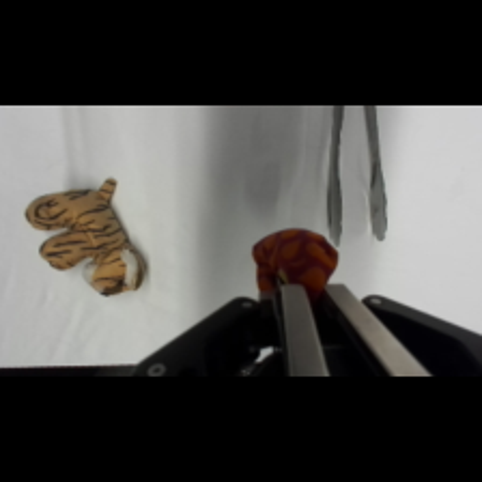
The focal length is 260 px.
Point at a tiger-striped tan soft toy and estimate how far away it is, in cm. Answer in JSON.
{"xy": [93, 231], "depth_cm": 27.7}
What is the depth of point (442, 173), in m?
0.333
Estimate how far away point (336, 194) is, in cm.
32.3
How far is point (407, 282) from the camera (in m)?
0.370
